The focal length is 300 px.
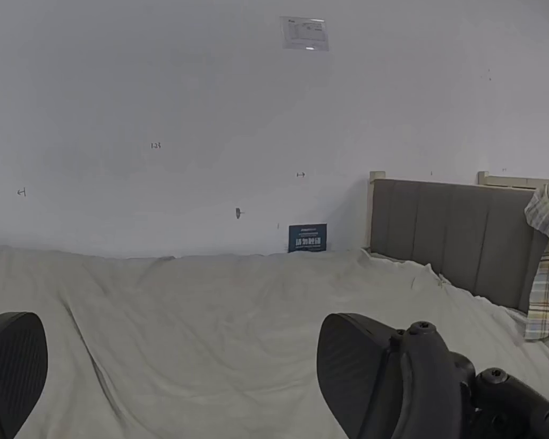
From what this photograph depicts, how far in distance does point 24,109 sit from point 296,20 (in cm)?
132.5

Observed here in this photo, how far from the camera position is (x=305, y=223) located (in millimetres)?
1335

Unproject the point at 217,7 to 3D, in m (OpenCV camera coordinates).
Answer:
(-0.194, -0.925, 1.091)

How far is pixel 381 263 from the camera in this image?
1.04 metres

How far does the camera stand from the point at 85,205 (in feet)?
3.57

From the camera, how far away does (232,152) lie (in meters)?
1.21

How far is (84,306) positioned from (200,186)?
694mm

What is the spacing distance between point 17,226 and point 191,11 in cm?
127.6

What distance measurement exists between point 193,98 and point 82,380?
107.9 centimetres

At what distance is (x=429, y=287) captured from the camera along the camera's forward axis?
80.1 centimetres

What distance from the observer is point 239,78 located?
1.17m

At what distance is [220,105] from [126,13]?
24.16 inches

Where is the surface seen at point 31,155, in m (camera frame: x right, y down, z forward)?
(-1.040, -0.259, 0.988)

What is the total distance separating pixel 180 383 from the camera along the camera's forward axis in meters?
0.45

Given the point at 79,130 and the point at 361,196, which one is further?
the point at 361,196

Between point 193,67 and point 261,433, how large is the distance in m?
1.24

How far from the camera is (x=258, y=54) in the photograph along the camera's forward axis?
1171 millimetres

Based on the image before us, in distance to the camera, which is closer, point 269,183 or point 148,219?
point 148,219

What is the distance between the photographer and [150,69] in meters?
1.07

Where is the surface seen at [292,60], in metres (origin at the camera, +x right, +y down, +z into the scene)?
(0.112, -0.680, 1.211)

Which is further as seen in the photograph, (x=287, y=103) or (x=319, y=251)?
(x=319, y=251)
